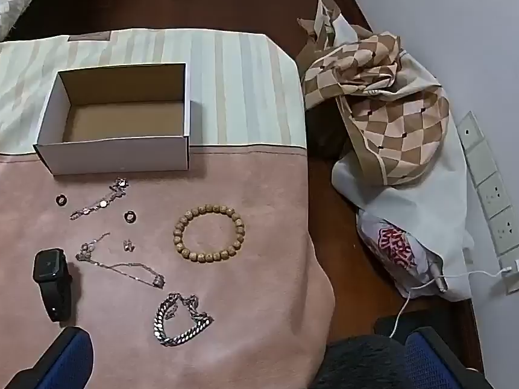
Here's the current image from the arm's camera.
<question>If the picture were mirrored horizontally, on which side of the tiny charm at <229, 212> would the black watch at <52, 275> show up, left or right?</question>
<answer>right</answer>
<question>From the camera's view, can you rule out the black watch at <52, 275> being to the right of the tiny charm at <229, 212>?</question>
<answer>yes</answer>
<question>To drag the cardboard box at <108, 119> toward the centre of the photo, which way should it be pulled, left or right?</question>
<answer>right</answer>
